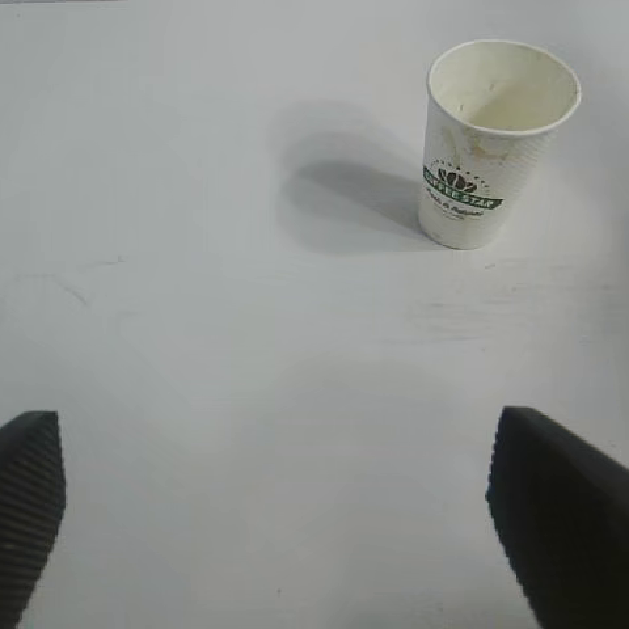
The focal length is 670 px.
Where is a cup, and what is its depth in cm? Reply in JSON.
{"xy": [490, 146], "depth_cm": 37.6}
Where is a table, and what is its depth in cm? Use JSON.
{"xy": [184, 303], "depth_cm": 44.1}
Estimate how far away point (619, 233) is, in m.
0.469
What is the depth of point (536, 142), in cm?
37.4
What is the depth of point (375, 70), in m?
0.589
